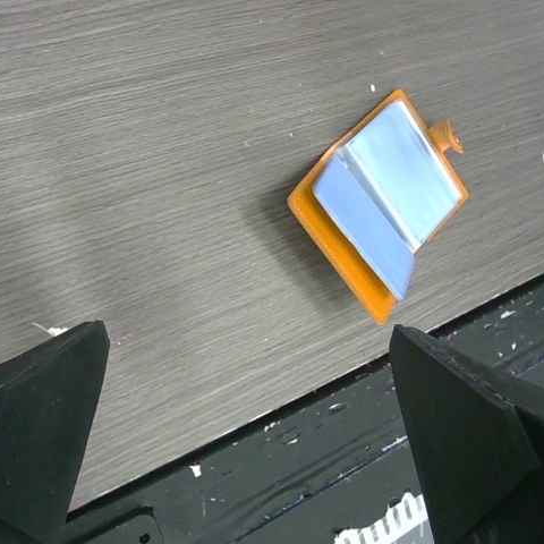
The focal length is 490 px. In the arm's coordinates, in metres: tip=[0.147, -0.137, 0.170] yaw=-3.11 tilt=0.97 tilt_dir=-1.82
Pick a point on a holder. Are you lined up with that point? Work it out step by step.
Holder: pixel (376, 204)
Where the gripper would land if lowered vertically: (148, 313)
Error right in the image ≈ 0.157 m
Error up in the image ≈ 0.076 m
Image right, in the arm's axes = (cos(yaw), sin(yaw)) = (cos(-3.11), sin(-3.11)) = (-1.000, -0.032)
Image up, in the arm's axes = (-sin(yaw), cos(yaw)) = (0.032, -1.000)
Move = error right × image right + error up × image up = 0.157 × (-1.000, -0.032) + 0.076 × (0.032, -1.000) = (-0.155, -0.081) m
Target = tip + move = (0.147, -0.137) + (-0.155, -0.081) = (-0.008, -0.218) m
Length of the move = √((-0.155)² + (-0.081)²) = 0.175 m
Lined up (within 0.02 m)? 0.175 ≥ 0.02, so no
